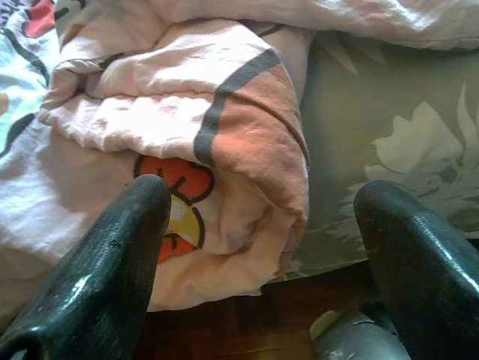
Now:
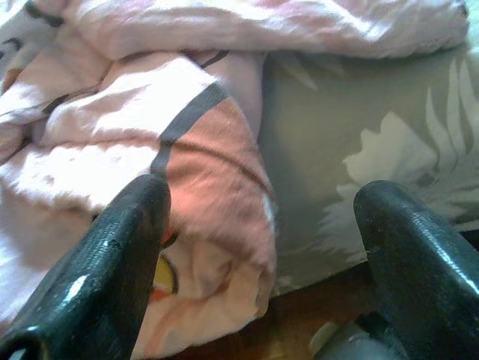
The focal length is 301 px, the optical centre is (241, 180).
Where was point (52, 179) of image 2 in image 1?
[104, 123]
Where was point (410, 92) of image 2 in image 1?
[445, 85]
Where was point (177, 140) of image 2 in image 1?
[234, 92]
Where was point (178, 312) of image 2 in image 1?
[199, 268]
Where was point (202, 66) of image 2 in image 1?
[258, 35]
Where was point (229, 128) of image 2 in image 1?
[279, 90]
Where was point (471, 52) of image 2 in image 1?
out of view
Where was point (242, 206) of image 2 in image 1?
[285, 157]
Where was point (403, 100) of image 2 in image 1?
[438, 92]
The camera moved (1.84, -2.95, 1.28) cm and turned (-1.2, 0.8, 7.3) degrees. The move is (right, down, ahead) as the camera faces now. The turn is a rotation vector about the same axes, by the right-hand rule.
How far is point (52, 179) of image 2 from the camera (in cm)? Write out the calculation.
In image 1: (104, 123)
Lens distortion: small
With the camera's turn undone = (104, 123) rotated by (1.2, -0.8, -7.3) degrees = (92, 134)
Shift in y = 134 - 179 = -45 px
Pixels from centre = 134 - 180 = -46 px
Depth = (focal length × move down - pixels from centre × move ahead) / shift = (301 × (-2.95) - (-46) × 1.28) / (-45) = (-887.95 - (-58.88)) / (-45) = -829.07 / (-45) = 18.4 cm
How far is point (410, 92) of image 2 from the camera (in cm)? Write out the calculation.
In image 1: (445, 85)
Lens distortion: small
With the camera's turn undone = (445, 85) rotated by (1.2, -0.8, -7.3) degrees = (426, 54)
Shift in y = 54 - 92 = -38 px
Pixels from centre = 54 - 180 = -126 px
Depth = (focal length × move down - pixels from centre × move ahead) / shift = (301 × (-2.95) - (-126) × 1.28) / (-38) = (-887.95 - (-161.28)) / (-38) = -726.67 / (-38) = 19.1 cm
